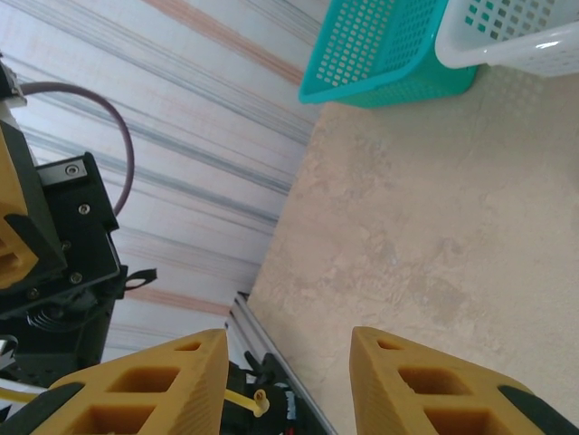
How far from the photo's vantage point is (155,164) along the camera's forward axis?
67.1cm

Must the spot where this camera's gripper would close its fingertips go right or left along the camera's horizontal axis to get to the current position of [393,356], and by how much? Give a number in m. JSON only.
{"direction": "right", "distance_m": 0.022}

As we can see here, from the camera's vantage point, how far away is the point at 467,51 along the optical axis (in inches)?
11.12

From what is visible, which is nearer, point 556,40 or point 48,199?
point 48,199

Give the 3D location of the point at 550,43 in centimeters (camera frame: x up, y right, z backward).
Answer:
(10.9, 16.7, -22.5)

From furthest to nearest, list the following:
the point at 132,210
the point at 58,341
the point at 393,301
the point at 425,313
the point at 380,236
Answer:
the point at 132,210 → the point at 380,236 → the point at 393,301 → the point at 425,313 → the point at 58,341

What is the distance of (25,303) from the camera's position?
5.63 inches

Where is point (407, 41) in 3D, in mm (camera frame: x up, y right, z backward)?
(255, 176, -519)

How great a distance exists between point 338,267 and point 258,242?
310 mm

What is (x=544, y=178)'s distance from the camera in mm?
304

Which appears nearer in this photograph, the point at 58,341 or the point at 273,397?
the point at 58,341

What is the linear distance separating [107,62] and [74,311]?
526 millimetres

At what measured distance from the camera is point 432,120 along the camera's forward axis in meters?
0.44

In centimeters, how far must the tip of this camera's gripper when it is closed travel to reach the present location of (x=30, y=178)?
11.4

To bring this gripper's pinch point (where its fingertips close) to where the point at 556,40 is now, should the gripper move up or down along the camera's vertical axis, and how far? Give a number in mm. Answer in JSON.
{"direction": "up", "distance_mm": 143}

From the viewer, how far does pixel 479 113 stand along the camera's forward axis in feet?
1.25

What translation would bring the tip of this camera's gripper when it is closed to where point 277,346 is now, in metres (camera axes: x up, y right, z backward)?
(-0.182, -0.017, -0.493)

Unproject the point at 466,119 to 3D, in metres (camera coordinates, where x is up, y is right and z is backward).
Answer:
(0.107, 0.199, -0.394)

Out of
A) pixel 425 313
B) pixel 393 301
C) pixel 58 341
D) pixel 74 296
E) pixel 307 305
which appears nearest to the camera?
pixel 74 296

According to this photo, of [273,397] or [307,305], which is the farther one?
[307,305]

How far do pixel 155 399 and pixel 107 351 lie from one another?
77.0cm

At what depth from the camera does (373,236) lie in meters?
0.47

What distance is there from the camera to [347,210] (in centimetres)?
53.2

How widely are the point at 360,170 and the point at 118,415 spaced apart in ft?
1.66

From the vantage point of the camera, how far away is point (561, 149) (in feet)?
0.98

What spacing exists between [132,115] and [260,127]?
0.24 meters

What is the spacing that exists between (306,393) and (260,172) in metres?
0.44
